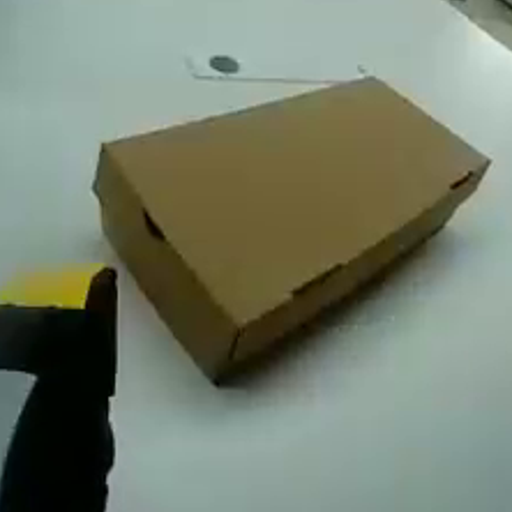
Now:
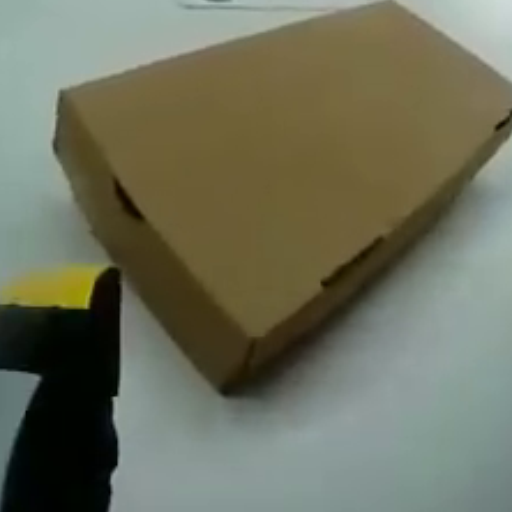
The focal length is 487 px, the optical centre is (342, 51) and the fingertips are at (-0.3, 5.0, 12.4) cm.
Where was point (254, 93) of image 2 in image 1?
[255, 153]
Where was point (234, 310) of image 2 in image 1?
[228, 304]
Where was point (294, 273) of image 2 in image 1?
[274, 282]
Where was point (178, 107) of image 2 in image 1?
[195, 161]
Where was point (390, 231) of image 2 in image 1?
[350, 260]
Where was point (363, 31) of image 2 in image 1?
[349, 104]
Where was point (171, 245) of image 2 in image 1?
[183, 256]
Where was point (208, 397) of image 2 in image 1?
[202, 386]
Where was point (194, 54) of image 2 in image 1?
[214, 119]
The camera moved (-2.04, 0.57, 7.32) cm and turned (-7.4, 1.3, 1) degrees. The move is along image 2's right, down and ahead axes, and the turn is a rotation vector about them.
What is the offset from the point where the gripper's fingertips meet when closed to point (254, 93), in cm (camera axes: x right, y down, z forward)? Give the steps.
Match in image 1: (255, 153)
Lens distortion: small
With the camera's turn undone = (255, 153) rotated by (7.4, -1.3, -1) degrees = (246, 91)
Disparity in x = 246 − 254 = -8 px, too small to triangulate
Estimated depth ≈ 26.4 cm
Right of the camera = (x − centre x) × depth / focal length = (254 − 342) × 26.4 / 487 = -4.8 cm
Down from the camera = (y − centre y) × depth / focal length = (93 − 51) × 26.4 / 487 = 2.3 cm
From the fingertips = (right, down, depth) − fingertips = (-4.8, 2.3, 26.4) − (-0.3, 5.0, 12.4) = (-4.5, -2.7, 14.0) cm
Between the fingers? no
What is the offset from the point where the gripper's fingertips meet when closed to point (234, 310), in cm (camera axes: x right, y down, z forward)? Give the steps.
Match in image 1: (228, 304)
Lens distortion: too large to triangulate
Estimated depth ≈ 15.7 cm
Right of the camera ≈ -4.0 cm
Down from the camera ≈ 9.5 cm
From the fingertips = (right, down, depth) − fingertips = (-4.0, 9.5, 15.7) − (-0.3, 5.0, 12.4) = (-3.7, 4.5, 3.3) cm
Between the fingers? no
